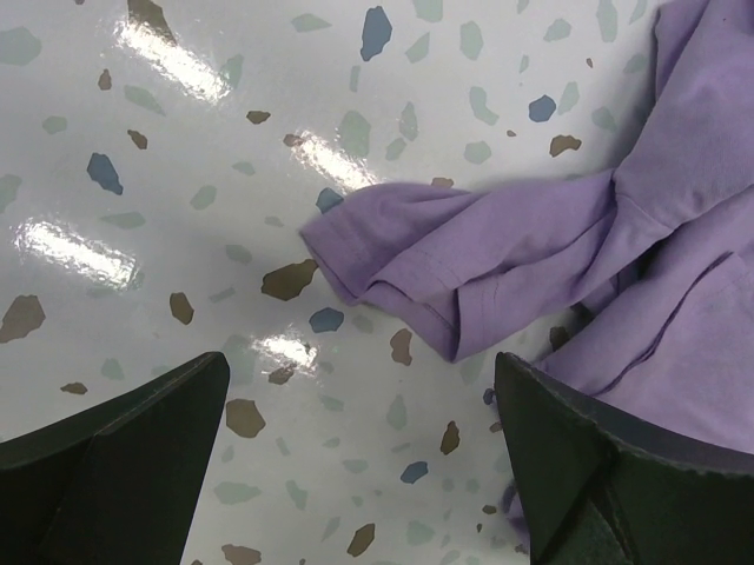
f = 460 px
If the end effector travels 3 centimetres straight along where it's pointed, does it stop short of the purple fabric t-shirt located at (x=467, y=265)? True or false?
true

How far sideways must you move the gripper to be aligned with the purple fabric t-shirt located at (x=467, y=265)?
right: 1.8 inches

